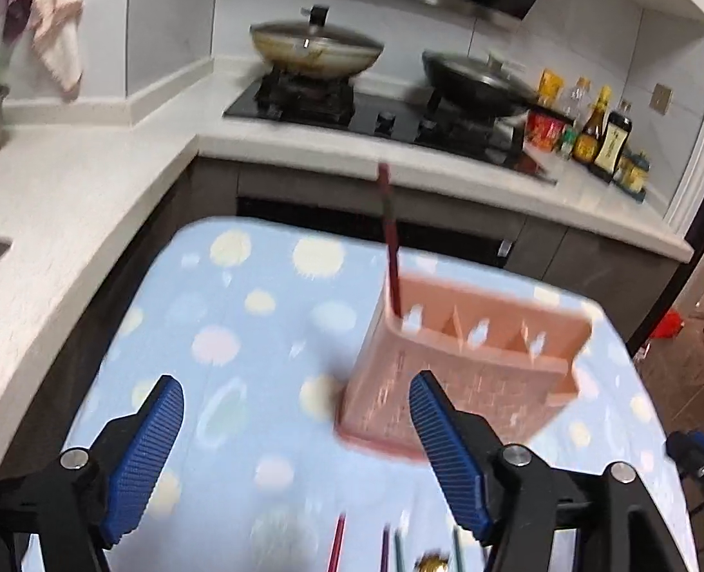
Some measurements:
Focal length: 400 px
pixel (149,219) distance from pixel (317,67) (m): 0.509
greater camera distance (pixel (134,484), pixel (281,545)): pixel (281,545)
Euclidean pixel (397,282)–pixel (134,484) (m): 0.222
